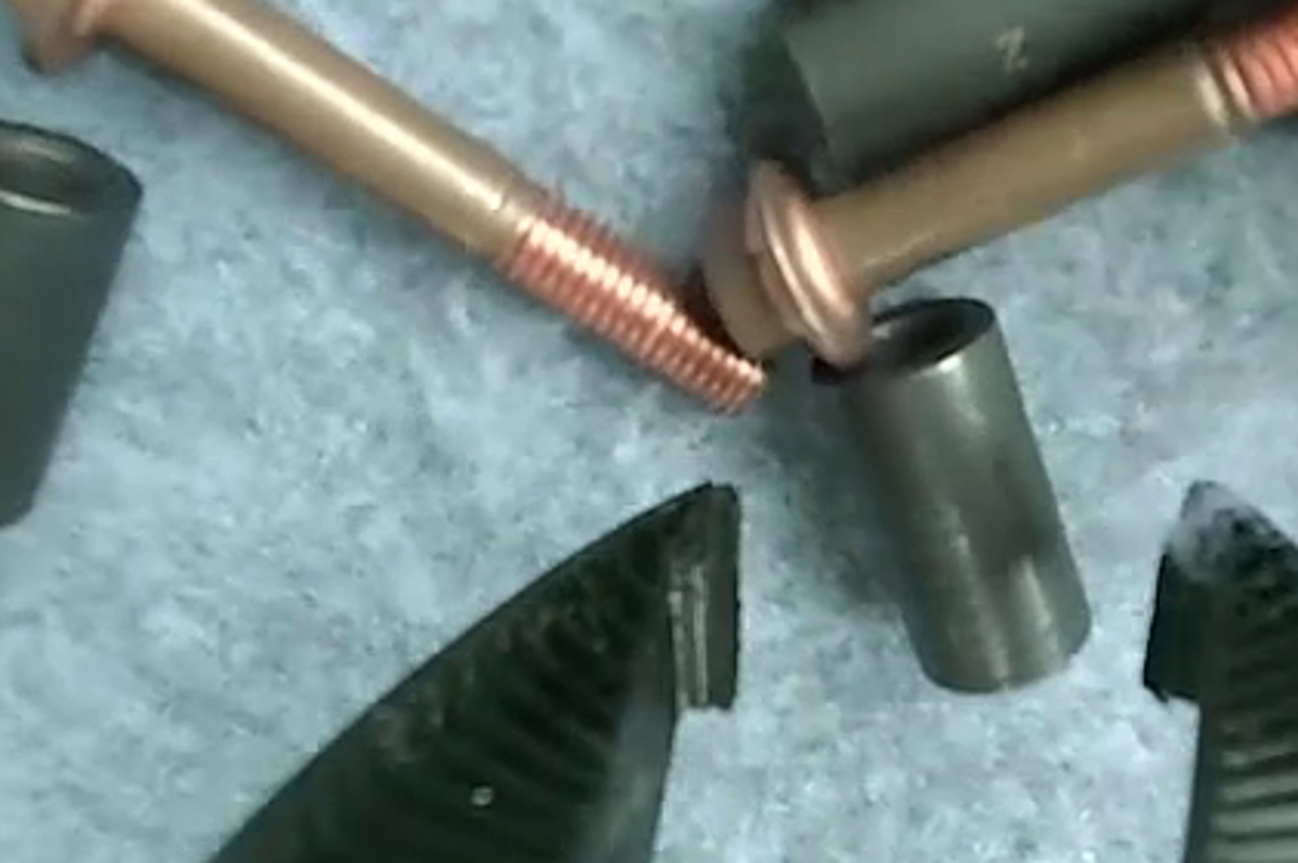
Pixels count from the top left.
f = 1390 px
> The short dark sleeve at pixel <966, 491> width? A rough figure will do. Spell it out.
fifteen millimetres
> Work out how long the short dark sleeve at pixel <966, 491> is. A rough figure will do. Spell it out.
thirty-six millimetres
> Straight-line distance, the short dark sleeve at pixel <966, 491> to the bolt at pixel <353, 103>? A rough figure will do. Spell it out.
sixty-three millimetres
